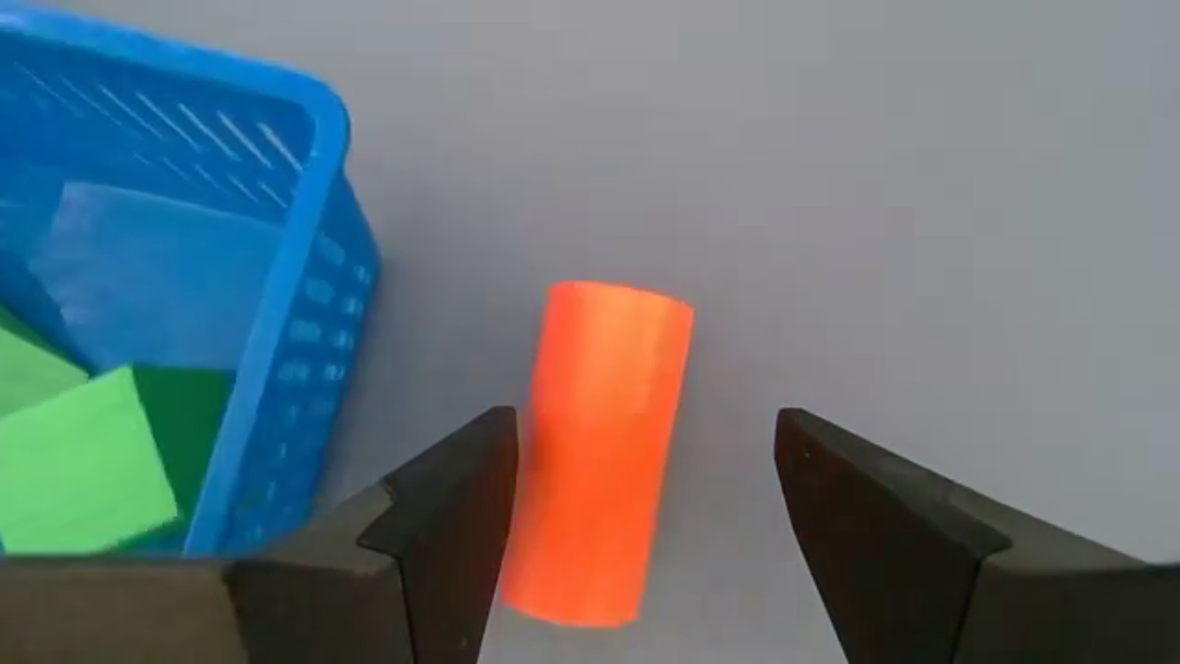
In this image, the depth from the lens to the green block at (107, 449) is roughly 10.2 cm.
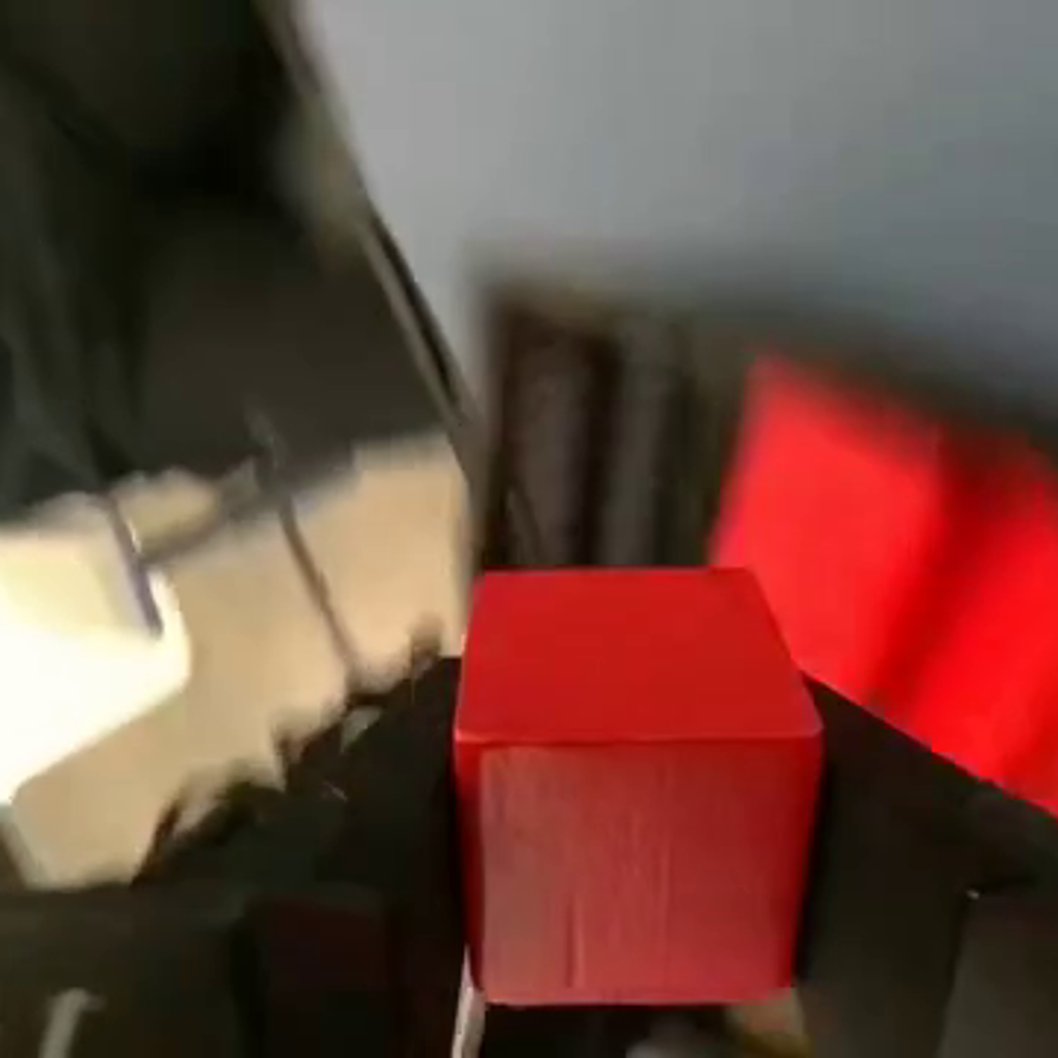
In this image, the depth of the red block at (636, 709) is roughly 7.9 cm.
